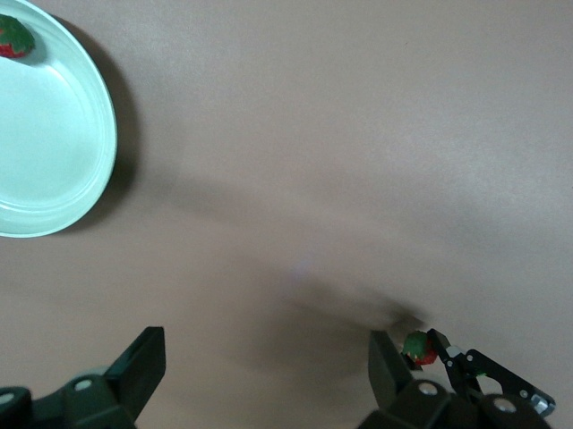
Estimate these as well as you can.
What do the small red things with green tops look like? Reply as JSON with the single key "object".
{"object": "strawberries"}
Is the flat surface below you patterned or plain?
It is a plain greyish-beige surface with no printed pattern, just some soft shadows.
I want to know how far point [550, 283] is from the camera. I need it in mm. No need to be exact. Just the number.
343
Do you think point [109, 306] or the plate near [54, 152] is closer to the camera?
plate near [54, 152]
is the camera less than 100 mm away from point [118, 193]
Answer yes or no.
No
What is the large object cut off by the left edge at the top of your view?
A plate
